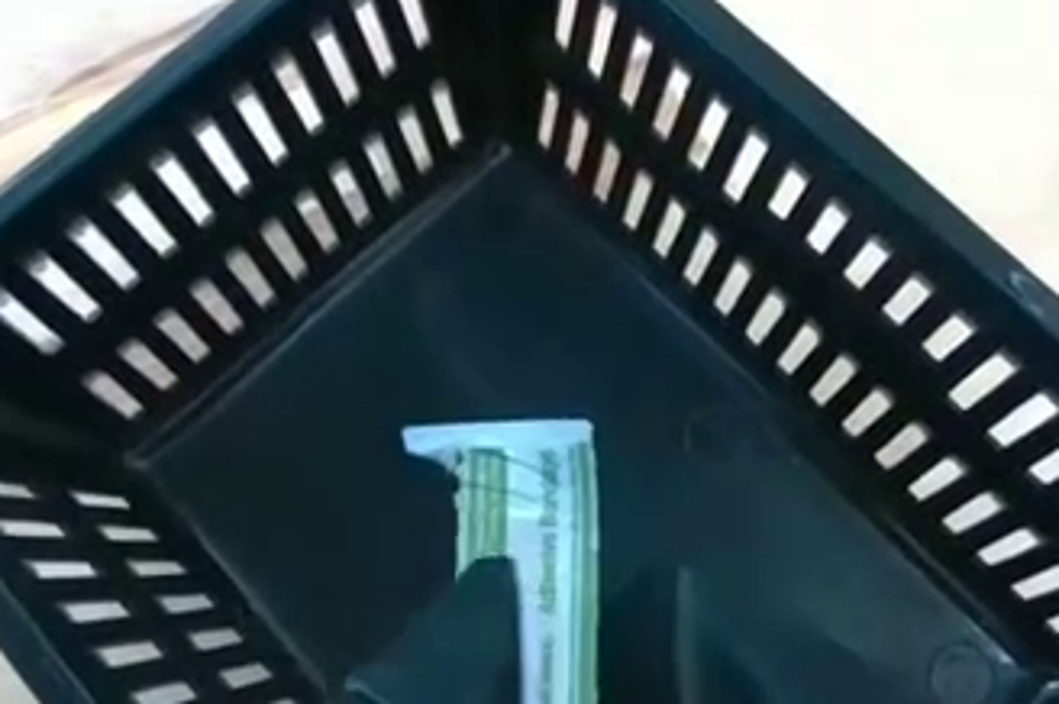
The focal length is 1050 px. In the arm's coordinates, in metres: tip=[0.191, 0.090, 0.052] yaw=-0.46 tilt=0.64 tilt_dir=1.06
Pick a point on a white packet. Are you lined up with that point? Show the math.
White packet: at (518, 463)
Spot straight below the gripper: (573, 648)
Offset right in the image ≈ -0.008 m
Offset up in the image ≈ 0.028 m
Image right, in the arm's axes = (cos(yaw), sin(yaw)) = (cos(-0.46), sin(-0.46)) = (0.896, -0.444)
Image up, in the arm's axes = (-sin(yaw), cos(yaw)) = (0.444, 0.896)
Move = offset right × image right + offset up × image up = -0.008 × (0.896, -0.444) + 0.028 × (0.444, 0.896) = (0.005, 0.029) m
Target = tip + move = (0.191, 0.090) + (0.005, 0.029) = (0.196, 0.119) m
Distance to move = √(0.005² + 0.029²) = 0.029 m
Lined up (within 0.02 m)? 0.029 ≥ 0.02, so no
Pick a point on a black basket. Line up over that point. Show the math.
Black basket: at (476, 195)
Spot straight below the gripper: (573, 648)
Offset right in the image ≈ -0.015 m
Offset up in the image ≈ 0.076 m
Image right, in the arm's axes = (cos(yaw), sin(yaw)) = (cos(-0.46), sin(-0.46)) = (0.896, -0.444)
Image up, in the arm's axes = (-sin(yaw), cos(yaw)) = (0.444, 0.896)
Move = offset right × image right + offset up × image up = -0.015 × (0.896, -0.444) + 0.076 × (0.444, 0.896) = (0.020, 0.075) m
Target = tip + move = (0.191, 0.090) + (0.020, 0.075) = (0.211, 0.165) m
Distance to move = √(0.020² + 0.075²) = 0.078 m
Lined up before moving (within 0.02 m)? 0.078 ≥ 0.02, so no
